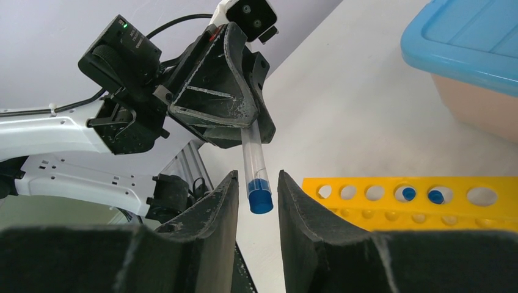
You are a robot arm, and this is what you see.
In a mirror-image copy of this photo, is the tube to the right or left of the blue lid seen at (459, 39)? right
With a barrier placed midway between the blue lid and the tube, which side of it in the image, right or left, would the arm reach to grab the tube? left
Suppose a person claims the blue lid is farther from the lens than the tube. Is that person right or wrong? right
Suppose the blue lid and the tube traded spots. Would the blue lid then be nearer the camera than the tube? yes
